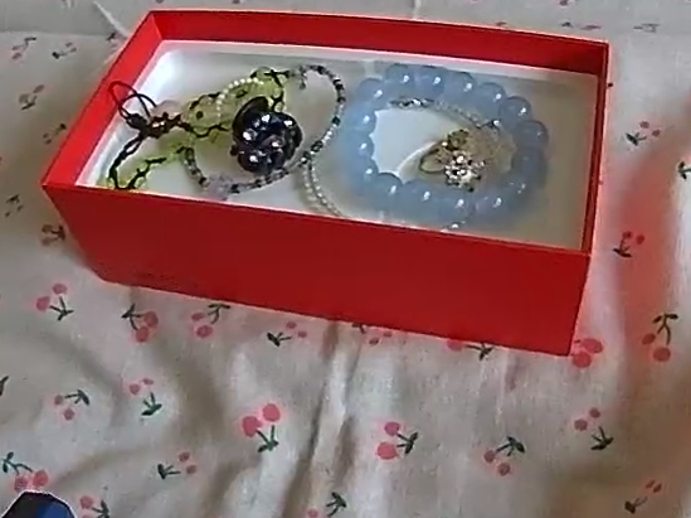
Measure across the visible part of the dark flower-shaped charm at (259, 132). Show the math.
Real span ≈ 2.6 cm
Opposite edges: (242, 107), (286, 170)
Span in the image = √((286 - 242)² + (170 - 107)²) = 77 px
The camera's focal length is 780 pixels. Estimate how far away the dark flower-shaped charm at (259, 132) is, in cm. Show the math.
Distance from the camera = focal length × real span / span in the image = 780 × 2.6 / 77 = 26.3 cm
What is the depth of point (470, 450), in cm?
23.6
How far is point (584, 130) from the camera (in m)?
0.247
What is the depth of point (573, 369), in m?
0.244
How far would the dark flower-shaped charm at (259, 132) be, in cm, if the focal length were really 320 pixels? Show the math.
Distance from the camera = focal length × real span / span in the image = 320 × 2.6 / 77 = 10.8 cm
